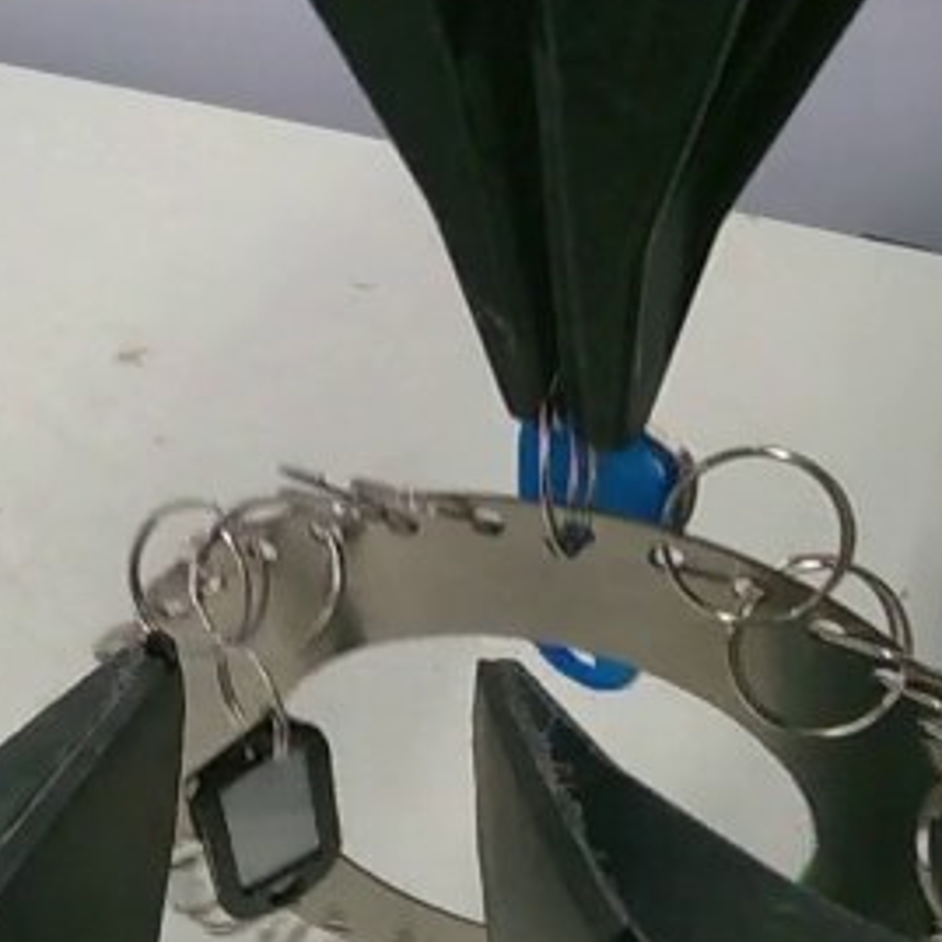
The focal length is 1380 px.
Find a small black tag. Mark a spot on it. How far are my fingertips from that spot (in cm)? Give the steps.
Where the fingertips would meet: at (317, 682), depth ≈ 14.9 cm
Small black tag: at (267, 807), depth ≈ 20.0 cm
Ahead = object depth - fingertip depth = 20.0 - 14.9 = 5.1 cm
Right of the fingertips ≈ -0.9 cm
Down from the fingertips ≈ 2.4 cm
Total distance = √(ahead² + right² + down²) = √(5.1² + (-0.9)² + 2.4²) = 5.7 cm
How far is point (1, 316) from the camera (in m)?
0.565
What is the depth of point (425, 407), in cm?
51.8
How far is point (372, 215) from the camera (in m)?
0.605
